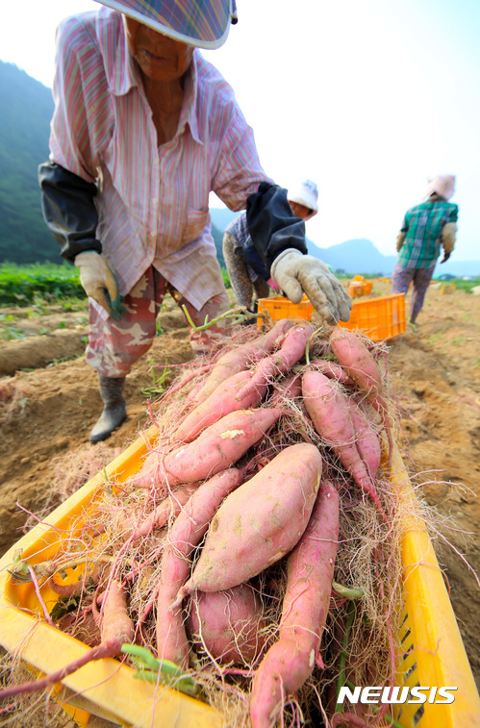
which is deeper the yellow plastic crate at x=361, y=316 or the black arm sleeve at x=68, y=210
yellow plastic crate
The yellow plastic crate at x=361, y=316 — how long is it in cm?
48.9
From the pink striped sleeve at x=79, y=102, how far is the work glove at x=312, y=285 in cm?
51.6
